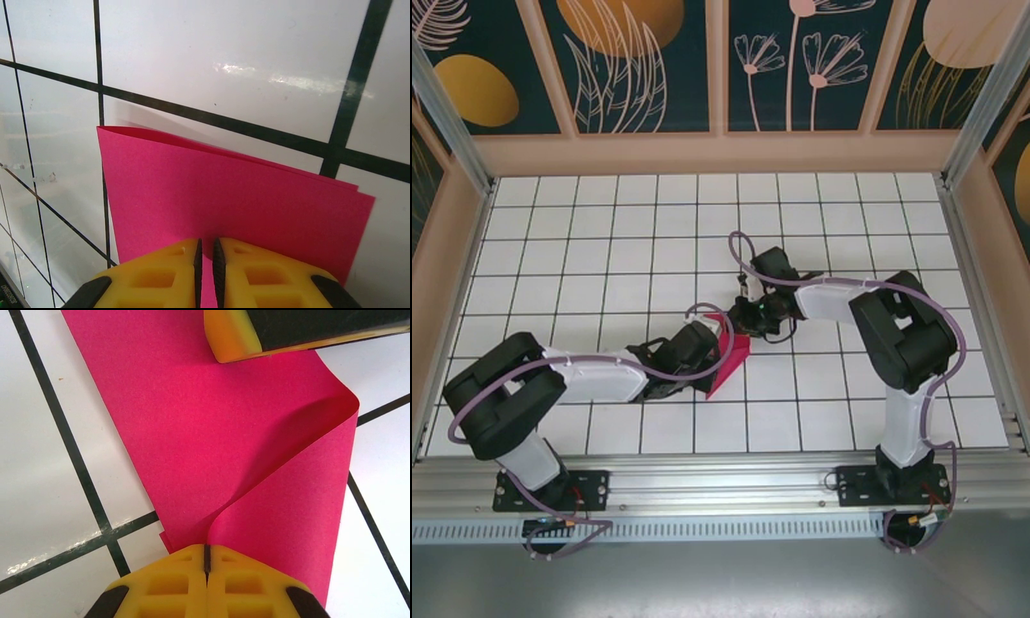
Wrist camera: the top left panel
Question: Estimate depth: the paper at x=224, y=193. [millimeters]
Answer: 84 millimeters, roughly.

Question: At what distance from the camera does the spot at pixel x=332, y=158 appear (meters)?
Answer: About 0.062 meters.

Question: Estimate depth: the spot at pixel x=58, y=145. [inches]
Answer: 6.1 inches or so.

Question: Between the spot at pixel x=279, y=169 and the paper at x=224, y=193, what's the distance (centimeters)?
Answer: Straight line: 2.1 centimeters.

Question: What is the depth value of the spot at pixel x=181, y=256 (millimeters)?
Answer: Its depth is about 74 millimeters.

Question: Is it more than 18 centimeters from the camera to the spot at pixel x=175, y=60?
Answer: no

